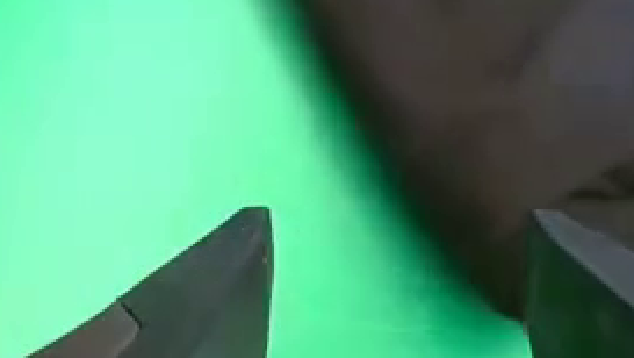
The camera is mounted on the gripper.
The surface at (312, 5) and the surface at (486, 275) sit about 3.3 inches from each other.
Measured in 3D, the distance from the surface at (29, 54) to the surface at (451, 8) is 4.5 inches.
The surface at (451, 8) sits 8.2 inches from the camera.
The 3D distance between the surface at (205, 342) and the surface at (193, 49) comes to 5.1 inches.
